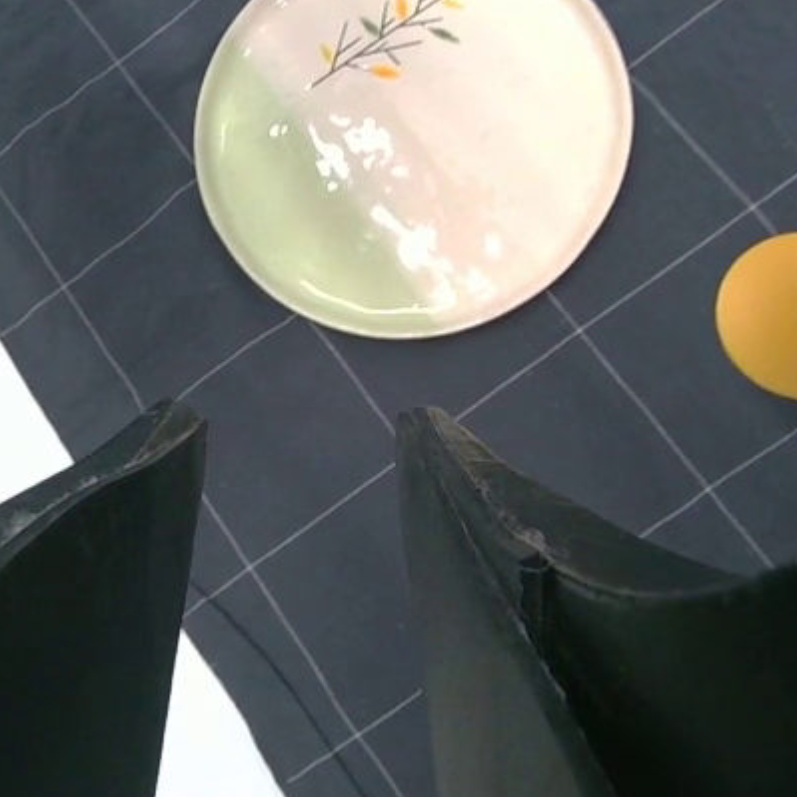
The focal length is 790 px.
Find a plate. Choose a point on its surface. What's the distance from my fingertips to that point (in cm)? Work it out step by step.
Where the fingertips would meet: pixel (297, 419), depth ≈ 14.9 cm
Plate: pixel (416, 106), depth ≈ 38.6 cm
Ahead = object depth - fingertip depth = 38.6 - 14.9 = 23.7 cm
Right of the fingertips ≈ 5.5 cm
Down from the fingertips ≈ -12.4 cm
Distance = √(ahead² + right² + down²) = √(23.7² + 5.5² + (-12.4)²) = 27.3 cm
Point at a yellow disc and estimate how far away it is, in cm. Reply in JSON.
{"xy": [784, 338], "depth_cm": 34.3}
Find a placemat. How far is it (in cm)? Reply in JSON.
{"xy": [38, 2], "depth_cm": 44.1}
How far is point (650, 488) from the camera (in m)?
0.35
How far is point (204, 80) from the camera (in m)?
0.40
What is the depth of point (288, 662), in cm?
36.4
